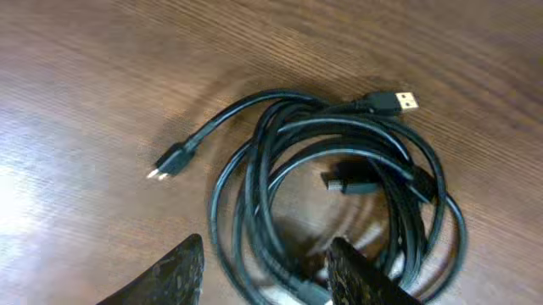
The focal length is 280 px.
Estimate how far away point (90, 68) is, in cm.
15.8
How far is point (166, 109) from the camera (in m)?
0.165
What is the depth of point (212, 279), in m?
0.182
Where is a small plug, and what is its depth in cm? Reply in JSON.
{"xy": [176, 158], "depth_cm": 15.8}
